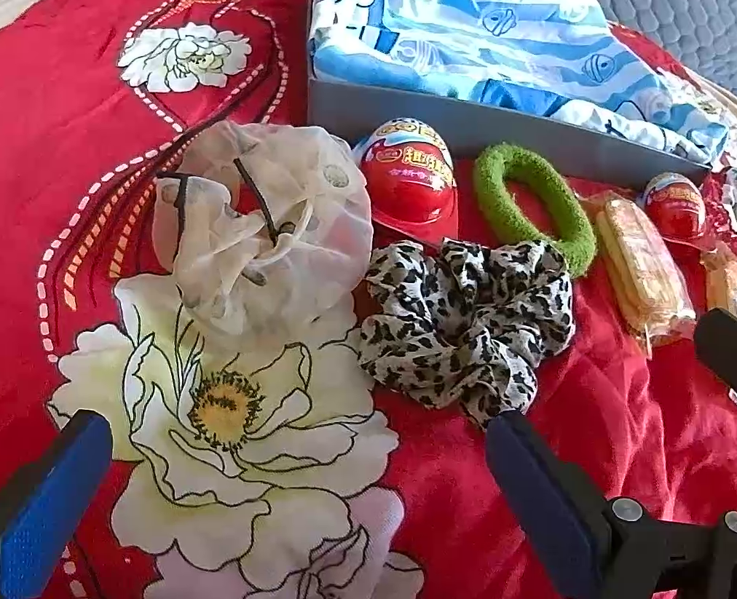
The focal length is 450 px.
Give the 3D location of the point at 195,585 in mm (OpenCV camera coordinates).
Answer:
(-45, 80, 100)

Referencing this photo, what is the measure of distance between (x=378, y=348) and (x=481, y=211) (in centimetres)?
10.0

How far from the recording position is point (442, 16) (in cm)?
35.7

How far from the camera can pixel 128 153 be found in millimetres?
187

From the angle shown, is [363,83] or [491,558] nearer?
[491,558]

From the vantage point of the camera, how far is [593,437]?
15.7cm

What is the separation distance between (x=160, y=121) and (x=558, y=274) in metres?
0.20

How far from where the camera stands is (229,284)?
5.69 inches

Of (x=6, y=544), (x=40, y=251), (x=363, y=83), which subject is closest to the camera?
(x=6, y=544)

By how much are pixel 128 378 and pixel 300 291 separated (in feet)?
0.23

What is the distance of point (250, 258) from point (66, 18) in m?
0.28

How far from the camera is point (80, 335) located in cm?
13.7

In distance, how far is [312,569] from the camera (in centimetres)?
11.1

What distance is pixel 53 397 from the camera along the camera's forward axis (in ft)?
0.39

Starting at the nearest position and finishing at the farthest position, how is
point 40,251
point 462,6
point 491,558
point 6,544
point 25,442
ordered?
1. point 6,544
2. point 25,442
3. point 491,558
4. point 40,251
5. point 462,6

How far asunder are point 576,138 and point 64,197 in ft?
0.91

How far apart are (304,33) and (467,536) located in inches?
12.78

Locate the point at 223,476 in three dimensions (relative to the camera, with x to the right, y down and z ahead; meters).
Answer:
(-0.046, 0.059, 0.136)

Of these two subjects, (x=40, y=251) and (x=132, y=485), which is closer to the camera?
(x=132, y=485)

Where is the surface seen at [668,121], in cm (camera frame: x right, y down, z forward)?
(24.2, -13.4, 27.6)

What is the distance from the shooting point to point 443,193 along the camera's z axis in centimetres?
19.1

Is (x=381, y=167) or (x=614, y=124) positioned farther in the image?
(x=614, y=124)

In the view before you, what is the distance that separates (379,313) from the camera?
7.03 inches
